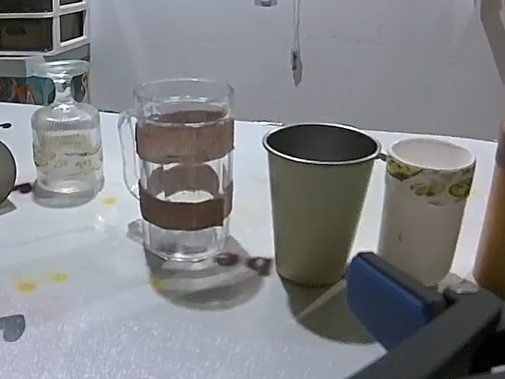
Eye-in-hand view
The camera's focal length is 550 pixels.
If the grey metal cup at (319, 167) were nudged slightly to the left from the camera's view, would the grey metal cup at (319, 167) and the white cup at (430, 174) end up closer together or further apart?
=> Further apart.
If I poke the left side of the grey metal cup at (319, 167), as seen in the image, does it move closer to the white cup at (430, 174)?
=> Yes.
